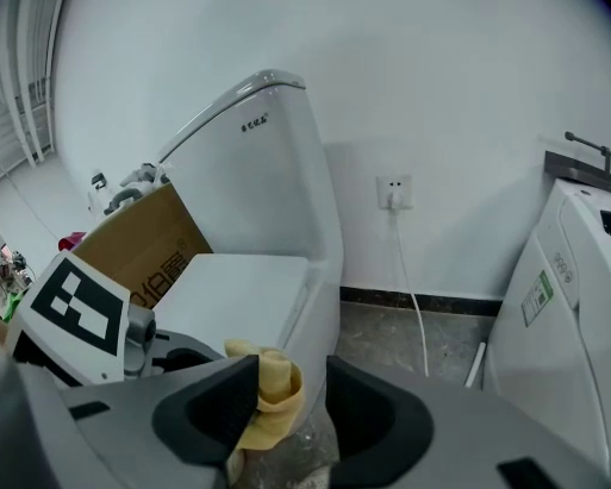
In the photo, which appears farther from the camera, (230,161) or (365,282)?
(365,282)

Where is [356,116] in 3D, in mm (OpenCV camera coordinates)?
(118, -292, 365)

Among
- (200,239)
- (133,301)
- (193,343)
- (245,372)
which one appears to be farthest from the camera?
(200,239)

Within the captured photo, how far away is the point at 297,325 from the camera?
250 millimetres

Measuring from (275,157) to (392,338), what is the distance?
65.1cm

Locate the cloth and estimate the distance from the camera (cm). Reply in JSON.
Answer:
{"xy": [266, 400], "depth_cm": 11.1}

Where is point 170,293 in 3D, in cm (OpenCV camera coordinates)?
(-33.7, 11.6, 36.9)

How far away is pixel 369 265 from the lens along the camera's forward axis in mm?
589

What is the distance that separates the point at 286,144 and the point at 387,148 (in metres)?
0.263

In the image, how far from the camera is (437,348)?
477 mm

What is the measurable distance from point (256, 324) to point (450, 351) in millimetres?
647

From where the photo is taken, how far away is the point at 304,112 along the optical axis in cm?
27.1

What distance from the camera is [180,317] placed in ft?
0.967

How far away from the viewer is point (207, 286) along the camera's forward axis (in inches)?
13.31

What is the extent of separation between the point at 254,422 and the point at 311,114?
1.444 feet

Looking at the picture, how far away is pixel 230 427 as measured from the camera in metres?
0.055

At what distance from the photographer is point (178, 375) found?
2.04 inches

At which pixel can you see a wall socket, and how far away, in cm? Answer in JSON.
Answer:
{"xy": [394, 193], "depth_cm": 42.0}

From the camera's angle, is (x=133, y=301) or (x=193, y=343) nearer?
(x=193, y=343)
